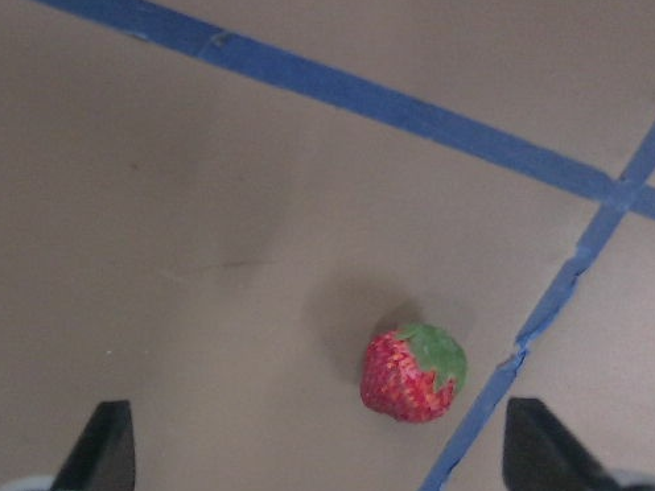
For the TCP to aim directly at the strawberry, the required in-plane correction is 3.2cm to the right and 0.1cm up.
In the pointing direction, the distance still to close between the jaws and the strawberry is 3.3cm.
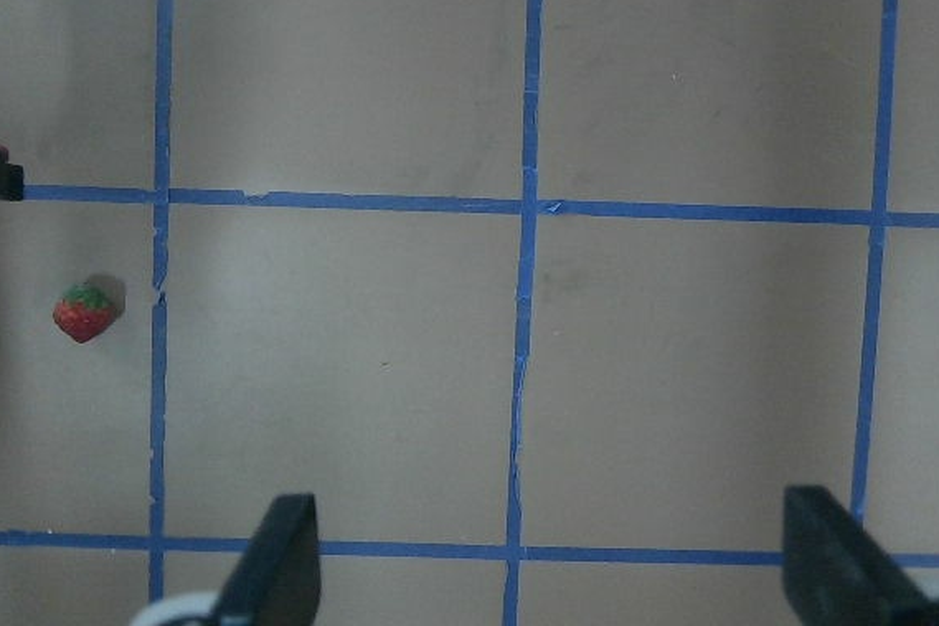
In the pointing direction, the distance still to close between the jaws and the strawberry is 31.6cm.
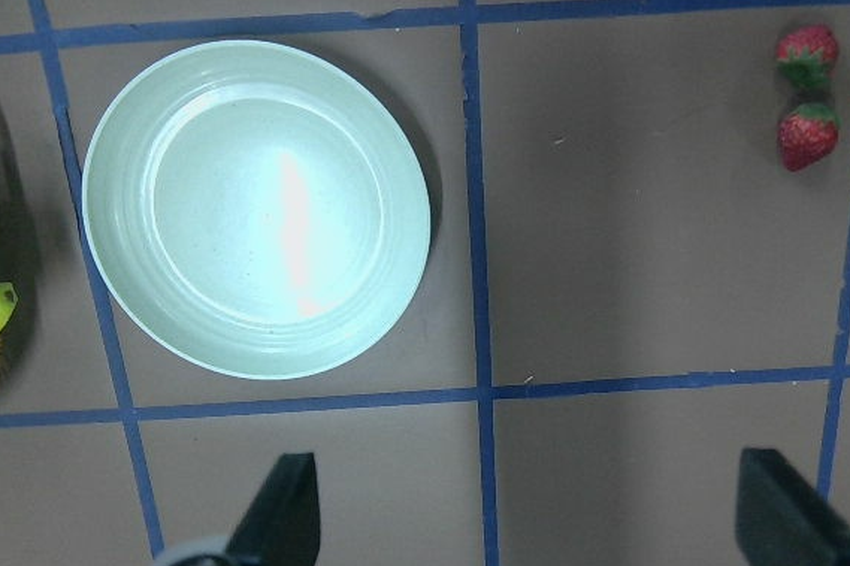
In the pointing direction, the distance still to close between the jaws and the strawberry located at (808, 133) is 25.9cm.
